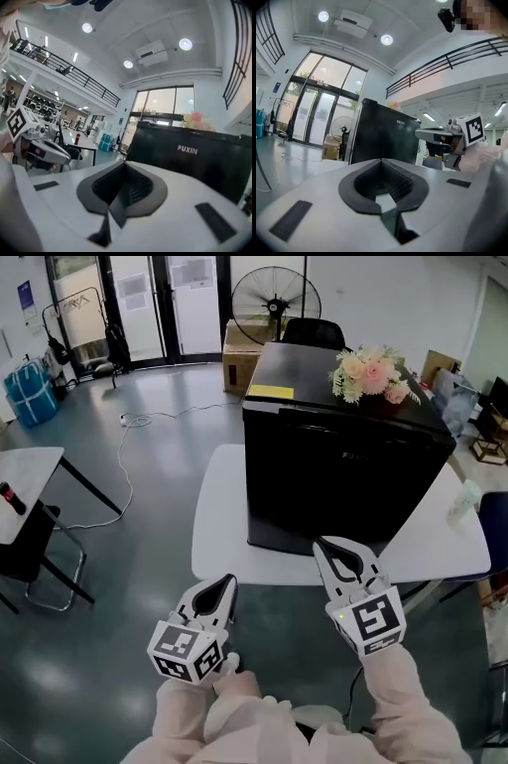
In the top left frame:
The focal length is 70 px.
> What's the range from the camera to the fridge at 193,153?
around 0.136 m
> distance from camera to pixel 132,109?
around 4.854 m
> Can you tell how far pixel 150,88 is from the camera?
around 4.551 m
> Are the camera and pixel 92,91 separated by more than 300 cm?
yes
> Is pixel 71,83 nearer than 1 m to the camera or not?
no
